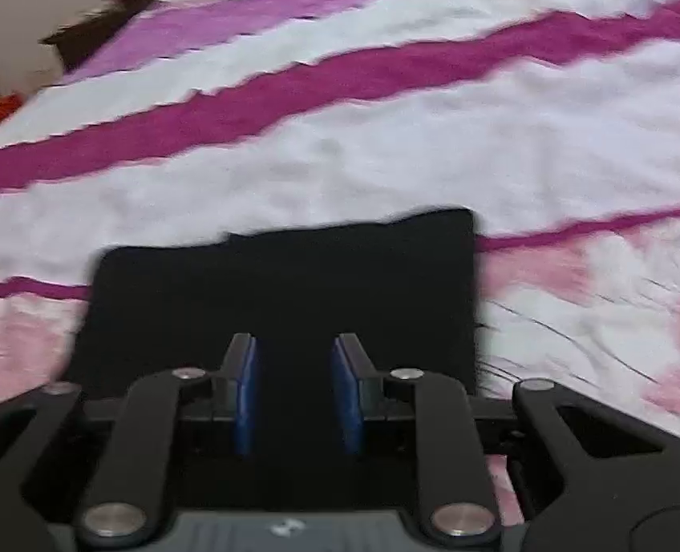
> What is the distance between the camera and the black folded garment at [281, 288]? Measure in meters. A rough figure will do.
Around 0.30 meters.
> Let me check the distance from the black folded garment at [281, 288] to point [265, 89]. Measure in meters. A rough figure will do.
~0.39 meters
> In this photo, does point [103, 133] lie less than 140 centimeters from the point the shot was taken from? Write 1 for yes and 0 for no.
1
